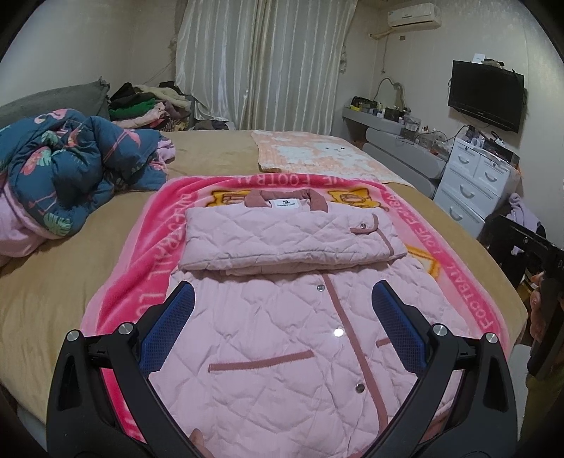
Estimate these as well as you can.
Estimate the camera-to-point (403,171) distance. 1.72 m
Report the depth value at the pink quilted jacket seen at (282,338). 0.28 m
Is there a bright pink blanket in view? yes
